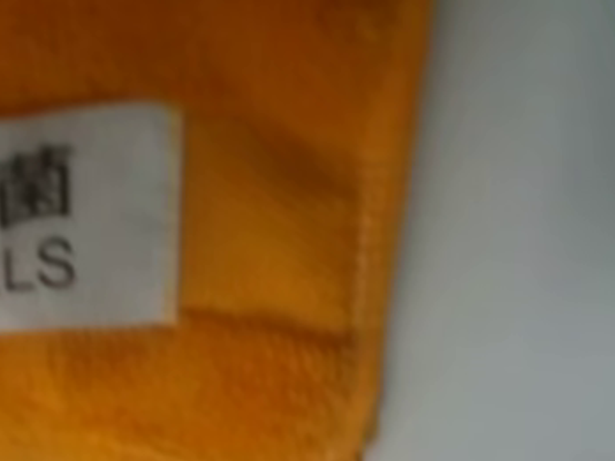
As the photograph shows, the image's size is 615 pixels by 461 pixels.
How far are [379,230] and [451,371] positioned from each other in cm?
2.7

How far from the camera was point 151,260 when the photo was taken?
0.15 m

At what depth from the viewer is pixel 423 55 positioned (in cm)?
14.5

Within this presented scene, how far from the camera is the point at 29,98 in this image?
13.9cm

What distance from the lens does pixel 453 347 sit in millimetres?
161

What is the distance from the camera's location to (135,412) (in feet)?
0.51

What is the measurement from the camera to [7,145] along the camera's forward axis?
0.454 feet

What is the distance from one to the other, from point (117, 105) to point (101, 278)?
0.02 metres

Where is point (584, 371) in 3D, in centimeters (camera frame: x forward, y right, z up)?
(16.4, 4.1, -2.1)

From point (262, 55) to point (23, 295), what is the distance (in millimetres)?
46

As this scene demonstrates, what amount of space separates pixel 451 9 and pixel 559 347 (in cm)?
5.3

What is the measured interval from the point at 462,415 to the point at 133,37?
75 millimetres

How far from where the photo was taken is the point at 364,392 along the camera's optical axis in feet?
0.52

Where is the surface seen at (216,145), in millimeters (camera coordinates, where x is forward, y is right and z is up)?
(145, -12, 12)

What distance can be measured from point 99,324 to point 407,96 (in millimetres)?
53

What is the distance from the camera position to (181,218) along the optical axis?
147 mm

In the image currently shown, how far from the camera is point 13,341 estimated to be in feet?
0.48

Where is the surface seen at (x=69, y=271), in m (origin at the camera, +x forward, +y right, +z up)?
(0.146, -0.033, -0.006)
